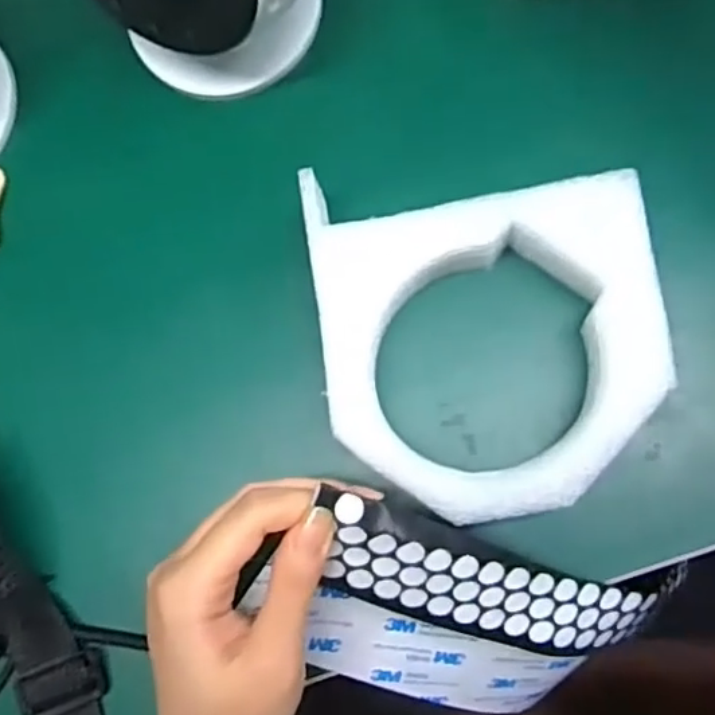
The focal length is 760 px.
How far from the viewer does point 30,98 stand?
1.165ft

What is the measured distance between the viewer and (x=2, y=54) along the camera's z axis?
0.358 metres

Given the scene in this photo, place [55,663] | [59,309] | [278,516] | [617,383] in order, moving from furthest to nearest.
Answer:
[59,309]
[55,663]
[617,383]
[278,516]

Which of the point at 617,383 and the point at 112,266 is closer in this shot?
the point at 617,383

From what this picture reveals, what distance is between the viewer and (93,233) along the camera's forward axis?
34.3cm

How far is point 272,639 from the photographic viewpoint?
9.38 inches

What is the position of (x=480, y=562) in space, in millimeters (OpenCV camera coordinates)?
(44, 73, 264)

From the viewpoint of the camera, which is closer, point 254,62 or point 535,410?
point 535,410

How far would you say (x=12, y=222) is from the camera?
1.131 ft

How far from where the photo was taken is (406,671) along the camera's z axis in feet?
0.976

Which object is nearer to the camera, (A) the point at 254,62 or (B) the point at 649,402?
(B) the point at 649,402

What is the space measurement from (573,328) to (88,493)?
215 mm

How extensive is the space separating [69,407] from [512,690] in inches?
8.87

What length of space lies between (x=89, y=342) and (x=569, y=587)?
0.736 ft

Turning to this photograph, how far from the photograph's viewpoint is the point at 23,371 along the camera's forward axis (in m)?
0.333

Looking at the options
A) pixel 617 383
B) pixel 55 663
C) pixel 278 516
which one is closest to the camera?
pixel 278 516

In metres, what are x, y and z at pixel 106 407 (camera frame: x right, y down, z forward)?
(-0.108, 0.022, 0.330)

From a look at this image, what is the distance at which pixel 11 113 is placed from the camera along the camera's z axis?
356mm

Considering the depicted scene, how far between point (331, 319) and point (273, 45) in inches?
5.33

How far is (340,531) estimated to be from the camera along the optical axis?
0.256 m

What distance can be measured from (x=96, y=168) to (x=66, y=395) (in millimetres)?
102

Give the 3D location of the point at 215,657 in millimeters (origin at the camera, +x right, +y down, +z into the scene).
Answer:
(-45, 95, 235)
